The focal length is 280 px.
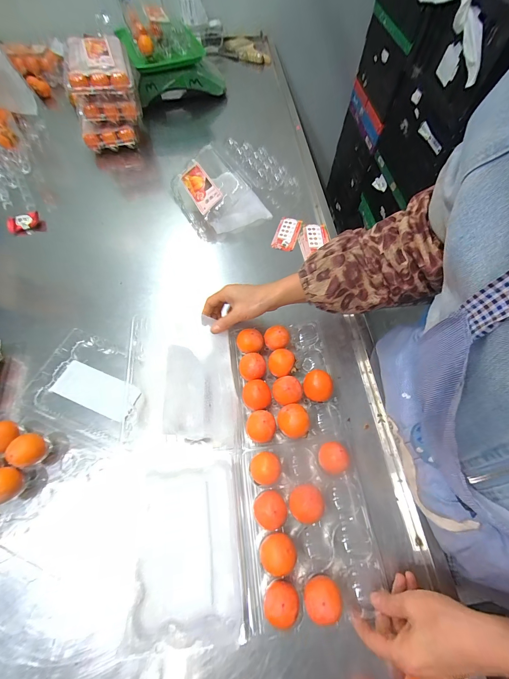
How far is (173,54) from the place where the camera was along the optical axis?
29.37 inches

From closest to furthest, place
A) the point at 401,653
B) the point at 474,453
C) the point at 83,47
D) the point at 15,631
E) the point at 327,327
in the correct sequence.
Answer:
the point at 474,453, the point at 401,653, the point at 15,631, the point at 327,327, the point at 83,47

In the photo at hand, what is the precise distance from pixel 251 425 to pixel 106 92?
78.6 centimetres

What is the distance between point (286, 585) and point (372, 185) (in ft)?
4.411

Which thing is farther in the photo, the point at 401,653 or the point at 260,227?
the point at 260,227

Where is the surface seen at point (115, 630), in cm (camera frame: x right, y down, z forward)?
(-15.9, 33.4, 32.2)

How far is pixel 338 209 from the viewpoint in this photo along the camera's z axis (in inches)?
60.83

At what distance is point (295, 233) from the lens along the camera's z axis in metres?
0.621

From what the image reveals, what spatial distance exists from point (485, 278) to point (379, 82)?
131.4 cm

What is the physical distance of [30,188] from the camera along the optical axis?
72.0cm

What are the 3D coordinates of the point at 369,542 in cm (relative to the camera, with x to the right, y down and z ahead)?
(14.2, 25.1, 34.7)

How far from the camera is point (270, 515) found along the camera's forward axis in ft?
1.111

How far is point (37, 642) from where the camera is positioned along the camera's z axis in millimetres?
322

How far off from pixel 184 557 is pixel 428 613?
0.894 ft

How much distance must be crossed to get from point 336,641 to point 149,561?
24.0cm

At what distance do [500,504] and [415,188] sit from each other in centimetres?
103.8

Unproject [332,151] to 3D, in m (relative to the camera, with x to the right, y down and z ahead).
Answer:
(0.406, -0.982, 1.465)

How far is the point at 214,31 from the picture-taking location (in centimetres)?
93.8

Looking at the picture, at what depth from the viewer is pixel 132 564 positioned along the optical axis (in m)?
0.356

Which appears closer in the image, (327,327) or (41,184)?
(327,327)

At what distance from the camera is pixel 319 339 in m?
0.471

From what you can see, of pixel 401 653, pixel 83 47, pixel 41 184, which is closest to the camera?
pixel 401 653

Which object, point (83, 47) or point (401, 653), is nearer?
point (401, 653)
